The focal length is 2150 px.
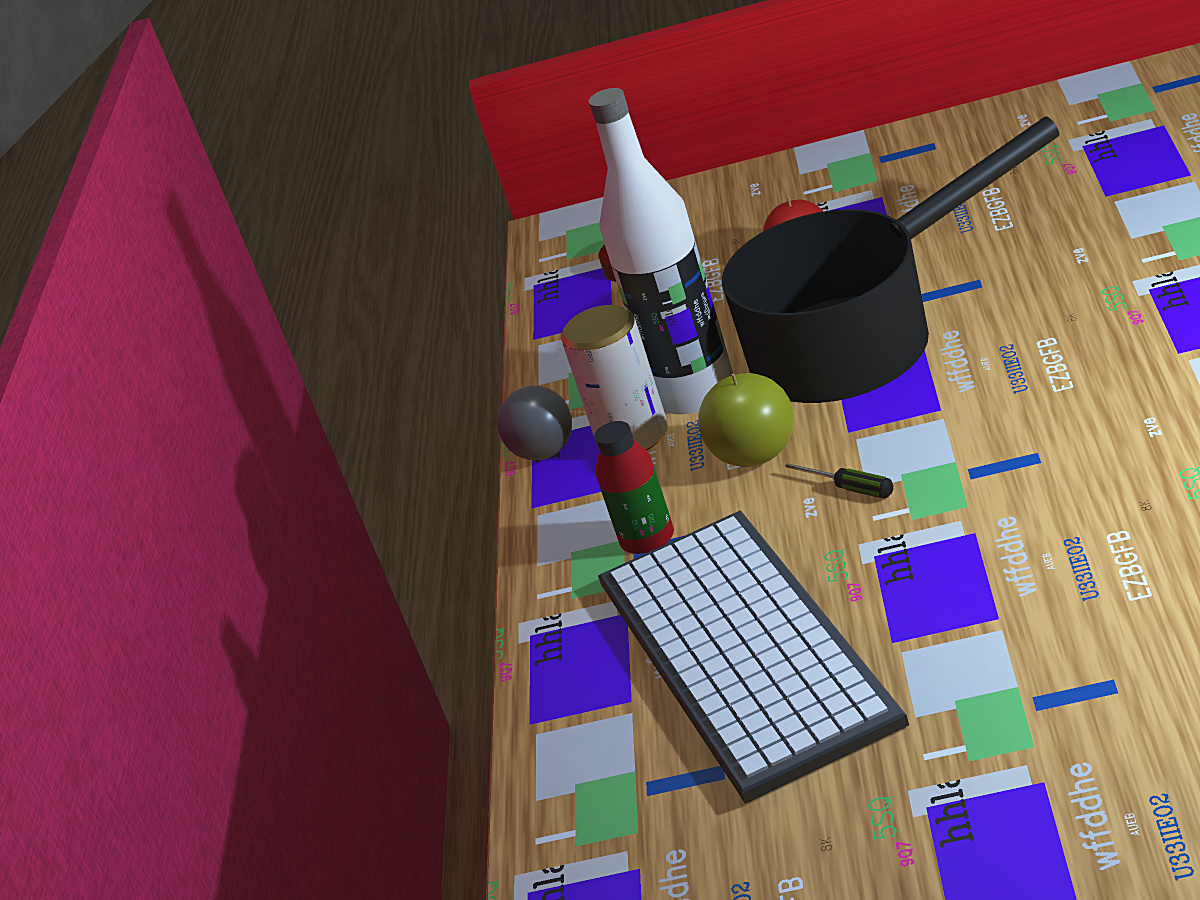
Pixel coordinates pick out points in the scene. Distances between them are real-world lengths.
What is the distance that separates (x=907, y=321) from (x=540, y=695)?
48.0 centimetres

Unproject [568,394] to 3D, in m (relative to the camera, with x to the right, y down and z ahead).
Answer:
(-0.029, -0.052, 2.003)

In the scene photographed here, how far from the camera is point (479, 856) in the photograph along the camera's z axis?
253.7 centimetres

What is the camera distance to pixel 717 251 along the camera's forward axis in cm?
214.3

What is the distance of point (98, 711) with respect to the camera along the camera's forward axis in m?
1.640

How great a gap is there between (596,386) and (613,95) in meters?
0.249

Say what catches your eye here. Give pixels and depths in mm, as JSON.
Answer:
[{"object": "keyboard", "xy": [750, 656], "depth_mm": 1604}, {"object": "bottle", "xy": [657, 265], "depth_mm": 1835}]

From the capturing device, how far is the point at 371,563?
255.0cm

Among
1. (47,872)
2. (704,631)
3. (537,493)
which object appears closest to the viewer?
(47,872)

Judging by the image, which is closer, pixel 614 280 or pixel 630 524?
pixel 630 524

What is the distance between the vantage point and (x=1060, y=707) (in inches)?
58.92

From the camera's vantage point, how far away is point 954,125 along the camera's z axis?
7.283 ft

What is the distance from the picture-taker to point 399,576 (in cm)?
304.2

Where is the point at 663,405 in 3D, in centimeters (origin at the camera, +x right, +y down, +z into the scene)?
(5.7, -4.0, 193.1)

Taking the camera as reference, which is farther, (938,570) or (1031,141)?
(1031,141)

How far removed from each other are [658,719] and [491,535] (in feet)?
4.842

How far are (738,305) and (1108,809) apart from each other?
61.8 centimetres

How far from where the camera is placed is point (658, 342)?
1.881 metres
